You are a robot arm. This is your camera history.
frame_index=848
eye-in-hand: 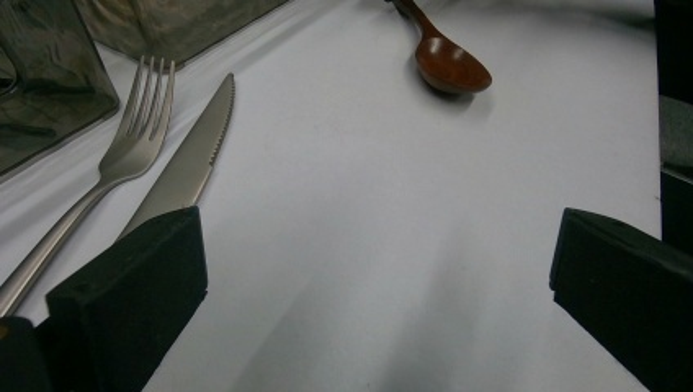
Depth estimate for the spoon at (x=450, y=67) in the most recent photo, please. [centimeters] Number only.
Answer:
21.2
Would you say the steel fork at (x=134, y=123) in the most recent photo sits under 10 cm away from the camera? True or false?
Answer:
false
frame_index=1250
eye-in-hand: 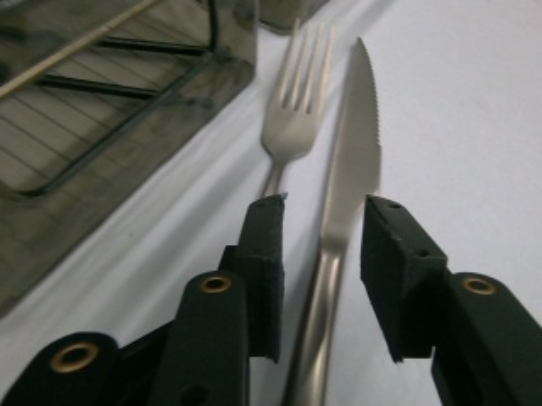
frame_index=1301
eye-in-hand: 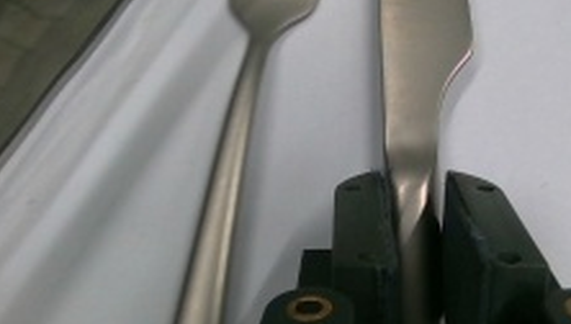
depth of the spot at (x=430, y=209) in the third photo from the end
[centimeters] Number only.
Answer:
16.5
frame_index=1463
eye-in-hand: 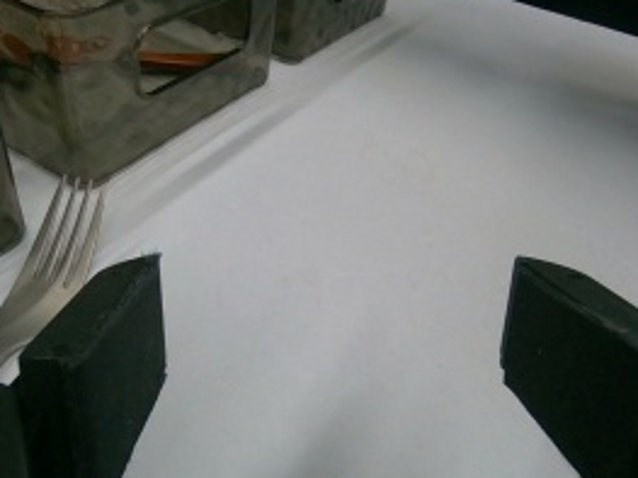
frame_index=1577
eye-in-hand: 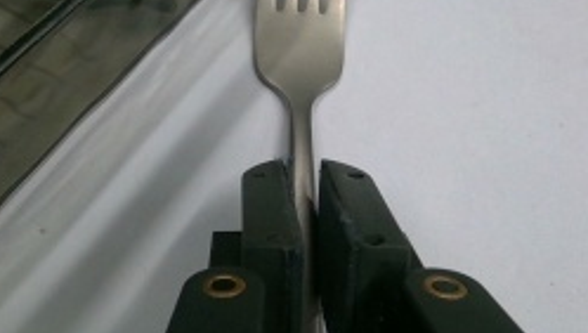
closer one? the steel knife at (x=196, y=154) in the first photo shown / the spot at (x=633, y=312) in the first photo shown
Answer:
spot at (x=633, y=312) in the first photo shown
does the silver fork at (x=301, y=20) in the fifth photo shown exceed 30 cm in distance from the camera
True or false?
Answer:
false
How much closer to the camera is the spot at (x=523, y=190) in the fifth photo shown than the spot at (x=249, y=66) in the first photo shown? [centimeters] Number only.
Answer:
9.5
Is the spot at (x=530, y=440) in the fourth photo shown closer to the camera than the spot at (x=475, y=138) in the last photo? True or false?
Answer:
false
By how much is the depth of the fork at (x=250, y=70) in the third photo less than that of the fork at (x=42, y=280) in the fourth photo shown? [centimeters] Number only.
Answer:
5.2
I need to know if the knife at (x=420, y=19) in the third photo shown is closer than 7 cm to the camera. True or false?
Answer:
false
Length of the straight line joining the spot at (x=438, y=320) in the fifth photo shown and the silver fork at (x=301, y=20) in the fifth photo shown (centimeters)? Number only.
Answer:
9.7
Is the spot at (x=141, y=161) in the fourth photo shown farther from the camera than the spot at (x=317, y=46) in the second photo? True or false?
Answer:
true
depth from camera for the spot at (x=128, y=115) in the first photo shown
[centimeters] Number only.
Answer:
17.8
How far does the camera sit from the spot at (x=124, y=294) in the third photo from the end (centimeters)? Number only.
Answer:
12.0
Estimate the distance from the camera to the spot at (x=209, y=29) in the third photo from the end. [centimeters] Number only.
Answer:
14.4
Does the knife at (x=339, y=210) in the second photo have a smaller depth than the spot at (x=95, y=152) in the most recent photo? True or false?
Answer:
false
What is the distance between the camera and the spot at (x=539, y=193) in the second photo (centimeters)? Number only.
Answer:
15.5
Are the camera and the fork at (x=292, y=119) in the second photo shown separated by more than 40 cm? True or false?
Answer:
false
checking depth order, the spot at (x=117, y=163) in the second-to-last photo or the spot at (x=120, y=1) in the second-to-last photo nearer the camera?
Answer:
spot at (x=120, y=1) in the second-to-last photo
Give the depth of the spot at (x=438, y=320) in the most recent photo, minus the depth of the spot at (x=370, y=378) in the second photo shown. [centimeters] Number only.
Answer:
-5.3
